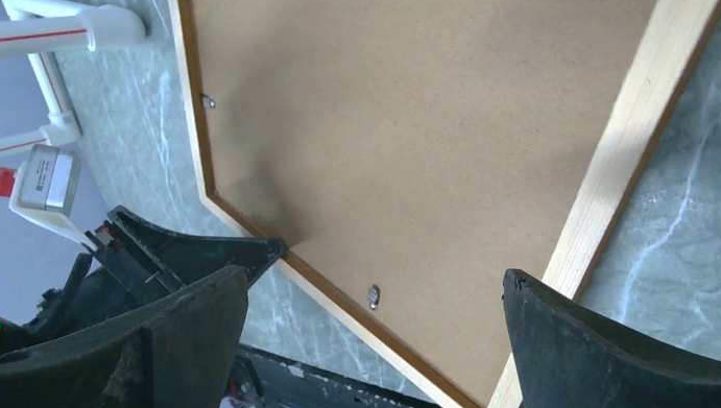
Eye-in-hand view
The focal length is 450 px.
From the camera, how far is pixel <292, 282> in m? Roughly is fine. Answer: 0.41 m
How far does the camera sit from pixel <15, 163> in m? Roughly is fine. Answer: 0.77 m
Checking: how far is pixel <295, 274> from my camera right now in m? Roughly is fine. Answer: 0.37 m
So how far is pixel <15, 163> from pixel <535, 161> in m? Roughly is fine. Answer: 0.85 m
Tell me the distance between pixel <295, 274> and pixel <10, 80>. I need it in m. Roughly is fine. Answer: 0.71 m
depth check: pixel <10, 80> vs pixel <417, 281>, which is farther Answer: pixel <10, 80>
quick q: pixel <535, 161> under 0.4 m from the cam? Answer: yes
